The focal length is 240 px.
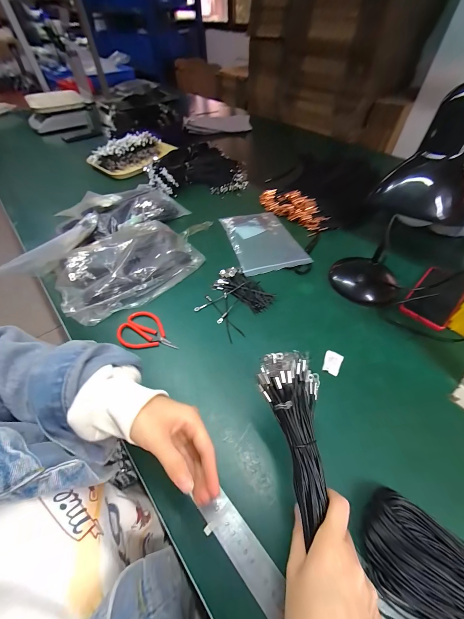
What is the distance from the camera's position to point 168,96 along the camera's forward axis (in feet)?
4.76

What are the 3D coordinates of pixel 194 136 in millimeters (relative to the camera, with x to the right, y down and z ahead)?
(-172, -781, 1102)

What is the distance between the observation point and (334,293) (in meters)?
0.50

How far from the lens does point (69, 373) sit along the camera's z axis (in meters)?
0.25

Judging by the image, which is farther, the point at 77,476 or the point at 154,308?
the point at 154,308

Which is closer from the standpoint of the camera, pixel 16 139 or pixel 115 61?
pixel 16 139

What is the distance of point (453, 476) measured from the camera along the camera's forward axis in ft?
1.02

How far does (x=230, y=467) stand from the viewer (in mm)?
316

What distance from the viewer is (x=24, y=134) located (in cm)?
112.3

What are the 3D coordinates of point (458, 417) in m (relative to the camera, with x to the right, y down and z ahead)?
(0.324, 0.154, 0.348)

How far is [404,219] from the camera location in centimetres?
28.5

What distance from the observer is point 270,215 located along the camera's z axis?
2.191ft

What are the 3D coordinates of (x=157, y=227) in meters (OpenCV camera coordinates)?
(-0.173, -0.190, 0.566)

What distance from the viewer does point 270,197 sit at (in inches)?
27.13

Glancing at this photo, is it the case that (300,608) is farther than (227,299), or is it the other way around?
(227,299)

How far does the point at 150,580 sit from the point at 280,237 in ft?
1.98

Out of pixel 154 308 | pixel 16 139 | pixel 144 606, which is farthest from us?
pixel 16 139

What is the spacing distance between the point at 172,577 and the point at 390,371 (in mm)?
401

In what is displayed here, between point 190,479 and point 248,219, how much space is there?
1.946 feet

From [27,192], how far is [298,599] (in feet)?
5.79

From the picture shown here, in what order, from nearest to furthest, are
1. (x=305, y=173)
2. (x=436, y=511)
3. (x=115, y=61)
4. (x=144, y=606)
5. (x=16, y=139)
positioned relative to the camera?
(x=144, y=606), (x=436, y=511), (x=305, y=173), (x=16, y=139), (x=115, y=61)

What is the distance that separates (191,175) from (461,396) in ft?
2.77

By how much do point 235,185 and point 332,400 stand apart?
68.2 cm
